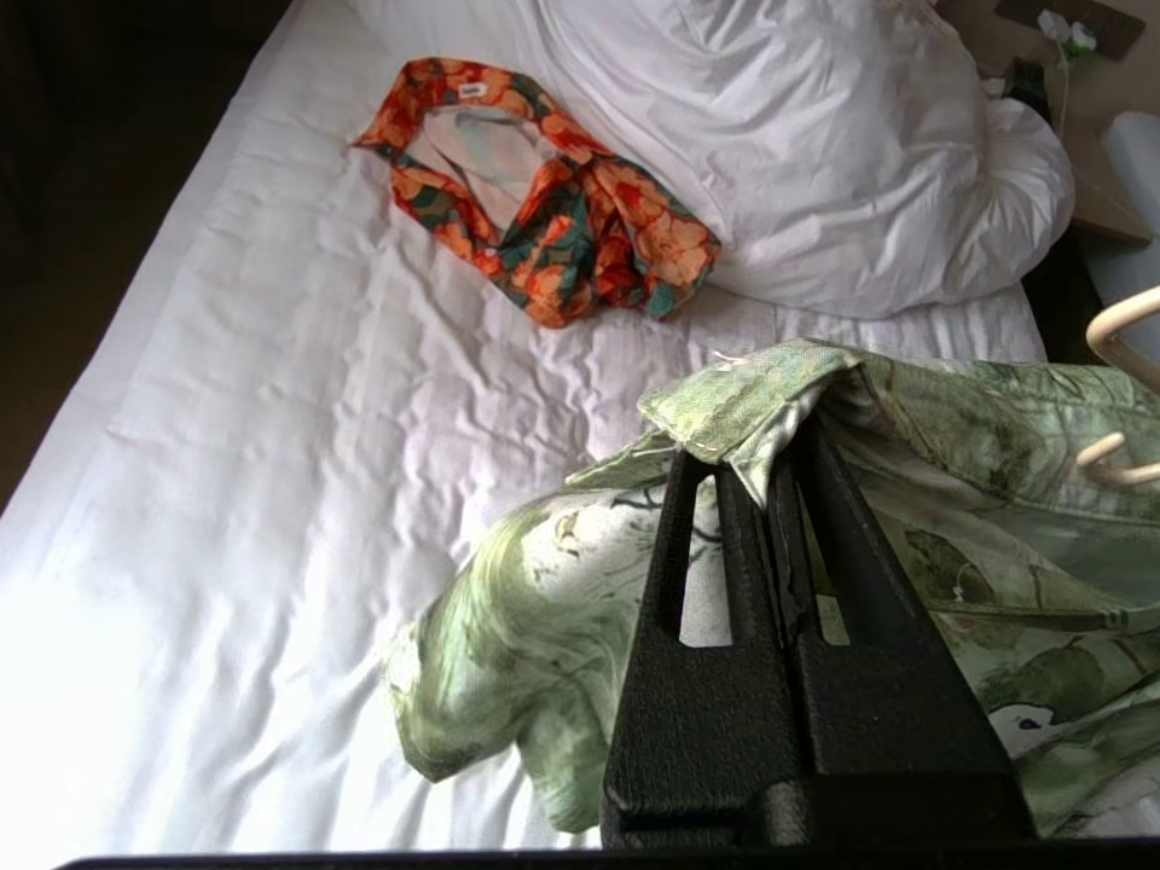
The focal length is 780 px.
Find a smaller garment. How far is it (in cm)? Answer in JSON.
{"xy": [603, 243], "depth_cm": 88.5}
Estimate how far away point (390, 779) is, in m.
0.596
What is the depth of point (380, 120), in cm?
94.8
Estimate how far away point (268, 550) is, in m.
0.664
